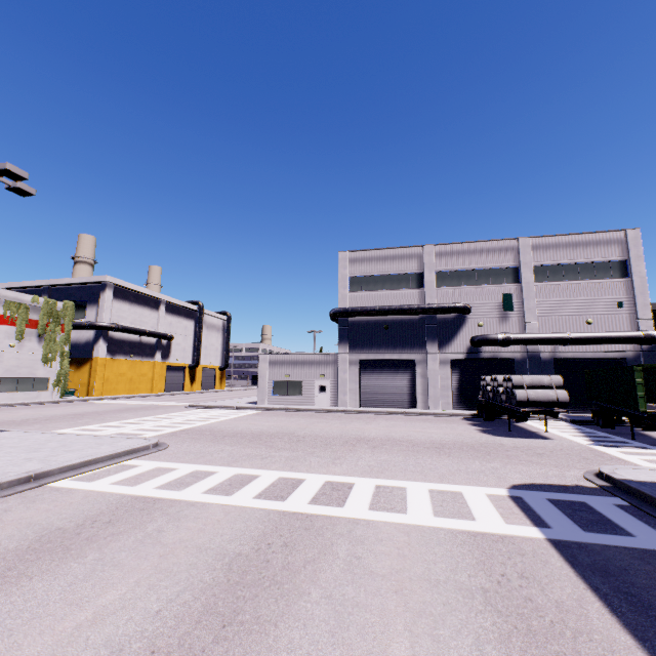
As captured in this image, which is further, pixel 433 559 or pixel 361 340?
pixel 361 340

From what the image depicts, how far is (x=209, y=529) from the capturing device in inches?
248

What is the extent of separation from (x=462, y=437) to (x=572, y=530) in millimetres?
10568

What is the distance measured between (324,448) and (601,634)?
10520 millimetres

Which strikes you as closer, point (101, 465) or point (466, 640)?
point (466, 640)

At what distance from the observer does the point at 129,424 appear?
1973 centimetres

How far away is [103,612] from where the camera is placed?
407cm

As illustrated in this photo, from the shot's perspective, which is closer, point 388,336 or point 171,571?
point 171,571

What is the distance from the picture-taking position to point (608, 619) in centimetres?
403

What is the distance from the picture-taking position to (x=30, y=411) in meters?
26.4

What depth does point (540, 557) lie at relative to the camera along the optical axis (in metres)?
5.44

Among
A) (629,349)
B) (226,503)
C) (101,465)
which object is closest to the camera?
(226,503)

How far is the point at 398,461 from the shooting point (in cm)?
1159

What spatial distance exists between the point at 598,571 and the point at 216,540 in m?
6.20

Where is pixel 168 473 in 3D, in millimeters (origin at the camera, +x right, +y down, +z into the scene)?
(-4840, 4405, 9961)

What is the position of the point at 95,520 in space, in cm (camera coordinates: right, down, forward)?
(-471, 390, 666)

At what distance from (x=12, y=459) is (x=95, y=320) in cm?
3971

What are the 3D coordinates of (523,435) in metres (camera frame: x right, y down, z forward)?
(10.39, 5.70, 17.45)

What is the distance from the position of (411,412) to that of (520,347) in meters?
10.8

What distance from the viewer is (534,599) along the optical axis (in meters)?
4.39

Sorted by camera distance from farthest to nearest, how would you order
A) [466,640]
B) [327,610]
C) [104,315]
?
[104,315], [327,610], [466,640]

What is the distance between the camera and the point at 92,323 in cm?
4175

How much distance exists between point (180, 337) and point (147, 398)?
53.7 ft
